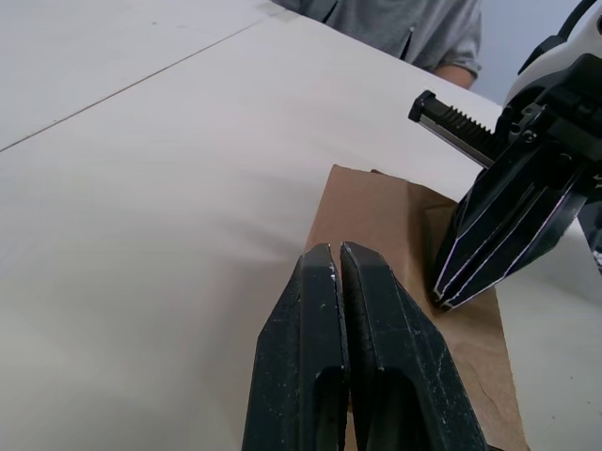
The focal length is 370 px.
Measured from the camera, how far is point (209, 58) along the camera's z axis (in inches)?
13.72

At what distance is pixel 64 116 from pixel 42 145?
3.1 cm

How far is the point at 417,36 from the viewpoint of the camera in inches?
30.92

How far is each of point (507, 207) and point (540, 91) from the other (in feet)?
0.15

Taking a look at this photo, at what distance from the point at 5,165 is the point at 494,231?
228 mm

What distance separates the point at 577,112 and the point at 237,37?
1.243 feet

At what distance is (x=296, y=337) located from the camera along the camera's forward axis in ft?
0.21

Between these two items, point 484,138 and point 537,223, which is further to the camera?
point 484,138

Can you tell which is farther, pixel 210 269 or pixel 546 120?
pixel 210 269

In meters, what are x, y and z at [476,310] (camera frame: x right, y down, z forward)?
(0.053, 0.027, 0.113)

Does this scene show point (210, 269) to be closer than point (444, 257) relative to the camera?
No

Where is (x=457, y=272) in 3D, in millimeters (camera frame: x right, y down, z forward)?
(47, 15, 111)

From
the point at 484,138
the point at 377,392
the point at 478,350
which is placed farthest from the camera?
the point at 484,138

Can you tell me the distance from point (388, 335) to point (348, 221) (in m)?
0.07

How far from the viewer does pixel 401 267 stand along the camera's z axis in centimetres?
11.3

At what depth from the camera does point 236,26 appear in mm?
434

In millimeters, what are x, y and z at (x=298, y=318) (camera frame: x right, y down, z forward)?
(-1, 17, 66)

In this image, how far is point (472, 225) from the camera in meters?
0.11

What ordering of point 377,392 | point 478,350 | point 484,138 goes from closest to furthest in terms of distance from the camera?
point 377,392
point 478,350
point 484,138

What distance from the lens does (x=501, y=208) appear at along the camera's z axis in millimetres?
113

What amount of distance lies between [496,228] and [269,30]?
1.450 ft

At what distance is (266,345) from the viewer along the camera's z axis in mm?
63

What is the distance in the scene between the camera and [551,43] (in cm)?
15.0
